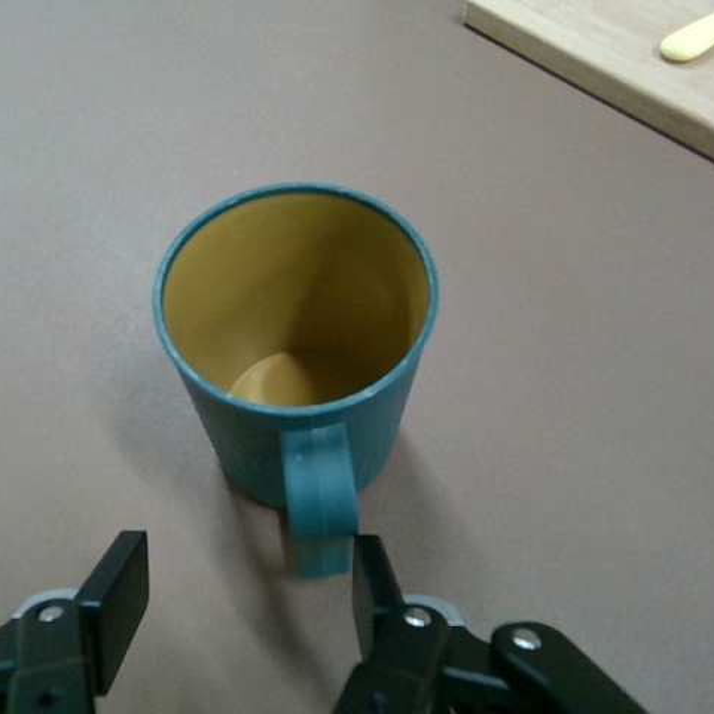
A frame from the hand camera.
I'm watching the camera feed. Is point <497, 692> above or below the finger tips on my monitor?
below
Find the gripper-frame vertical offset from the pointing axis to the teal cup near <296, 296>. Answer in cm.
8.3 cm up
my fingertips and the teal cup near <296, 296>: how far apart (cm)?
10.9 cm
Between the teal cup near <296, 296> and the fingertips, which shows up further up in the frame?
the teal cup near <296, 296>
